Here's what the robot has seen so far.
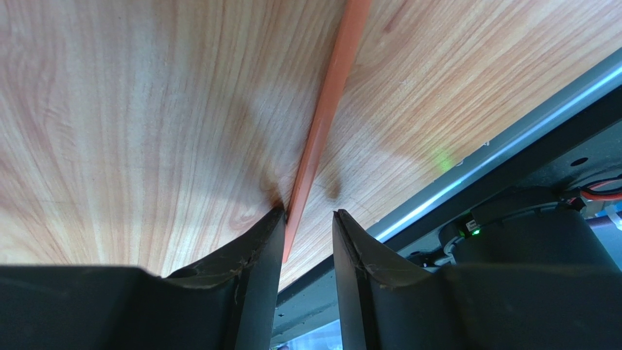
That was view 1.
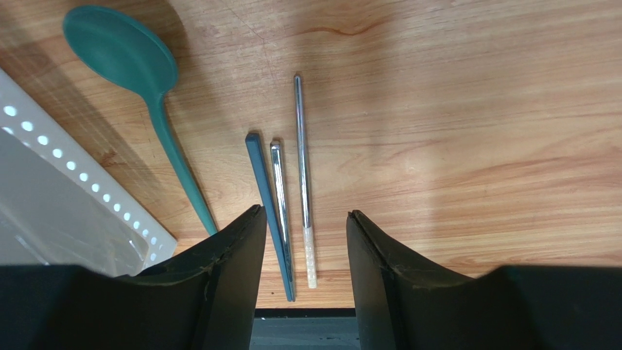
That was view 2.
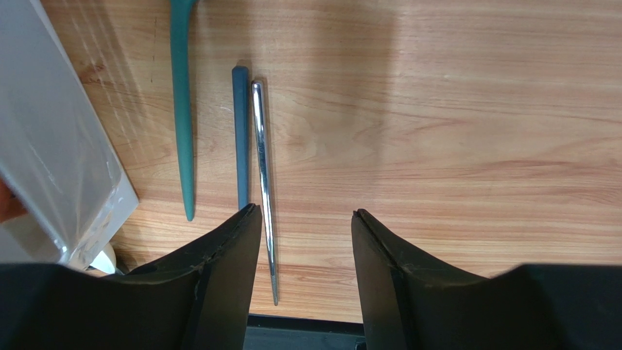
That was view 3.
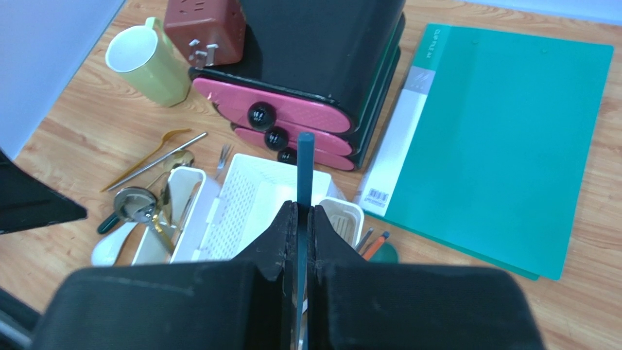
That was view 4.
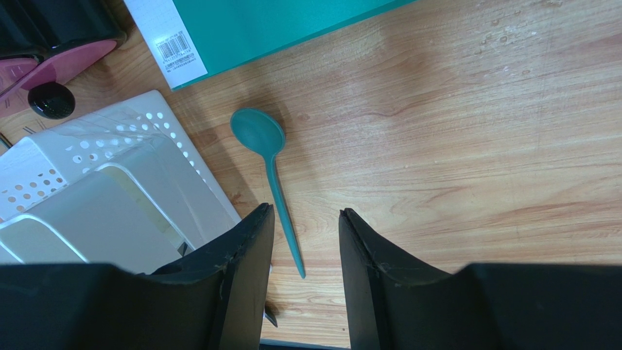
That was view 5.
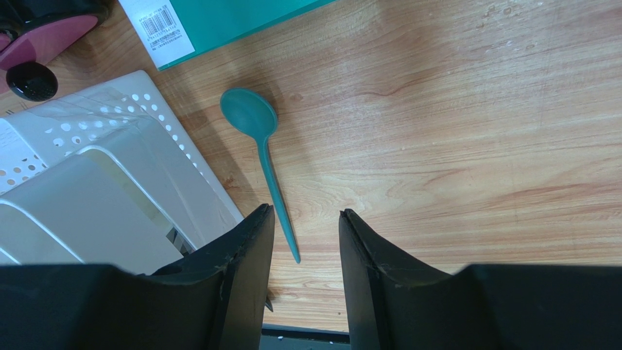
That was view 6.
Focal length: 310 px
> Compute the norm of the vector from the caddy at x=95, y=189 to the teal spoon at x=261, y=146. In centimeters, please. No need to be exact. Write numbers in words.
eleven centimetres
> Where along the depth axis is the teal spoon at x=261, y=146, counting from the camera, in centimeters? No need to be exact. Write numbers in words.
twenty-four centimetres
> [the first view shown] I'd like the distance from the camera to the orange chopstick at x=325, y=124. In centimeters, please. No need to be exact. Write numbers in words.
ten centimetres
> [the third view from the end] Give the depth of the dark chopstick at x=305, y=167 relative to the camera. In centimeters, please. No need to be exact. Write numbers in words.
twelve centimetres
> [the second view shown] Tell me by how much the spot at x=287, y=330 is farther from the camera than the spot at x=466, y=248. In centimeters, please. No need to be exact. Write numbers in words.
thirteen centimetres
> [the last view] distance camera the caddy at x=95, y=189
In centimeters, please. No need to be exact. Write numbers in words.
sixteen centimetres
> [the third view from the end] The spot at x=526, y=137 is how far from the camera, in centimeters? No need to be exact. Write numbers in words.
forty centimetres
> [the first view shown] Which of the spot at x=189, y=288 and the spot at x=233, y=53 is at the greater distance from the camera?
the spot at x=233, y=53
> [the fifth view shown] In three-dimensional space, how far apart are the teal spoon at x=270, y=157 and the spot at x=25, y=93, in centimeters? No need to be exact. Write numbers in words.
twenty-one centimetres
